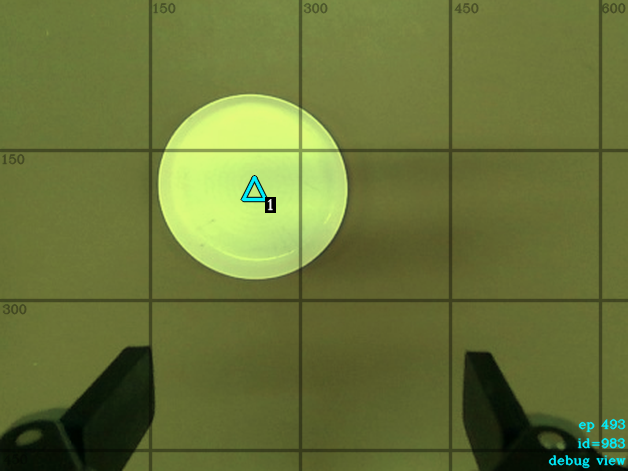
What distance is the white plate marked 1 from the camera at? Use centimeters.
53.1
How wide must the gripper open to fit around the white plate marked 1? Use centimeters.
18.5
